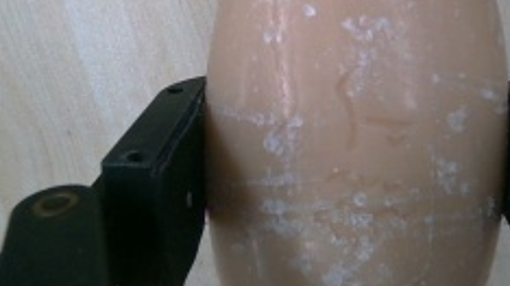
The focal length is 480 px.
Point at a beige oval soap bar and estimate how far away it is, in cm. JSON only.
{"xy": [358, 88], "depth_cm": 7.3}
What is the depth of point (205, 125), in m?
0.085
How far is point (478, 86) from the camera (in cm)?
7.9
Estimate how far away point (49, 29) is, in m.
0.159
